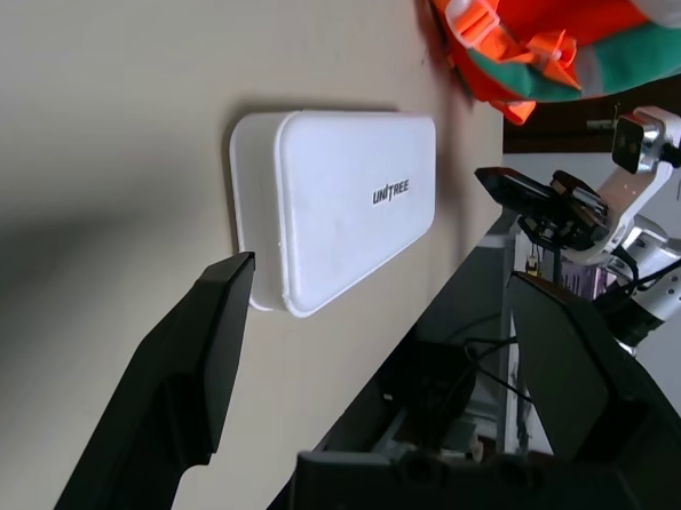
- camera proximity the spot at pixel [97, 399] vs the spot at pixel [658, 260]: the spot at pixel [97, 399]
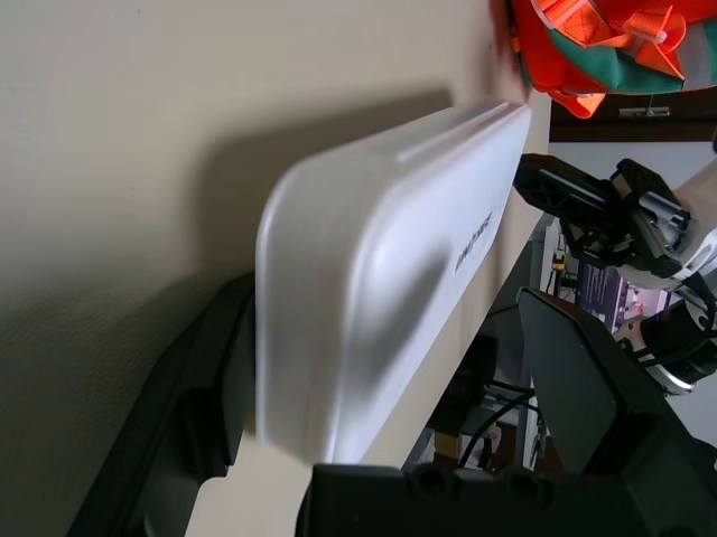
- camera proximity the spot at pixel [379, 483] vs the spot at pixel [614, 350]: the spot at pixel [379, 483]
